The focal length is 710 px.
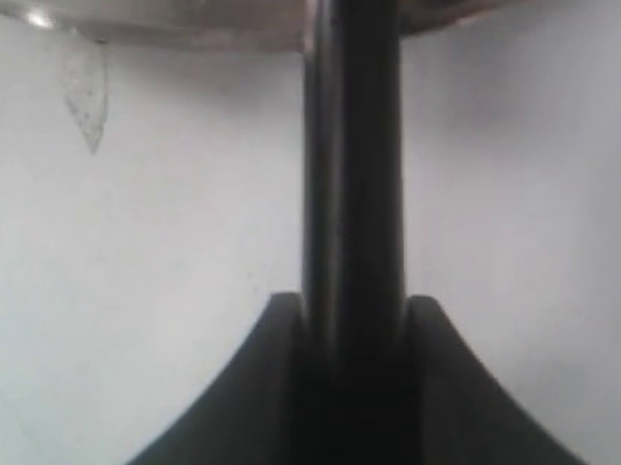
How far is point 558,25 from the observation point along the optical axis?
120 mm

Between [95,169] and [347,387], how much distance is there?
0.236 feet

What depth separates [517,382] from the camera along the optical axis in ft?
0.44

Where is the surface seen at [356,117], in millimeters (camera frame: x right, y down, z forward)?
(6, -16, 99)

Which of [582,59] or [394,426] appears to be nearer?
[394,426]

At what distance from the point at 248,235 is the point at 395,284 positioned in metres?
0.05

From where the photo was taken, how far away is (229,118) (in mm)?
134

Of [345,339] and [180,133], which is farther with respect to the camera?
[180,133]

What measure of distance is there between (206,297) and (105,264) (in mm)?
21

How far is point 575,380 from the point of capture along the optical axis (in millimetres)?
132

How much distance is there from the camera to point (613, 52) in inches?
4.70

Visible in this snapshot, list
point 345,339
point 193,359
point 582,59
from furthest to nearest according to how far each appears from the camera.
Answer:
point 193,359
point 582,59
point 345,339

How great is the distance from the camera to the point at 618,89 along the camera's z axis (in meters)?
0.12

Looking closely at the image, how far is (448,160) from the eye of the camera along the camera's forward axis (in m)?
0.13

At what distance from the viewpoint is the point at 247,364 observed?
0.320 ft

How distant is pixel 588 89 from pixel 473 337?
50mm

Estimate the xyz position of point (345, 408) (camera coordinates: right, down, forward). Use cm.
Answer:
(0.5, 2.4, 9.8)

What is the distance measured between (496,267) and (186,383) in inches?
2.58

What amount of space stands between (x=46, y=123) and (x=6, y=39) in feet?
0.06

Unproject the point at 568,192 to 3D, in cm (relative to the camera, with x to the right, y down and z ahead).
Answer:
(4.6, -0.7, 12.5)

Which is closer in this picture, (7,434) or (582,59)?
(582,59)

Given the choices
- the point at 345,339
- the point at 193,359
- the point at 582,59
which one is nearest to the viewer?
the point at 345,339

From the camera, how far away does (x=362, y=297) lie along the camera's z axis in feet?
0.32
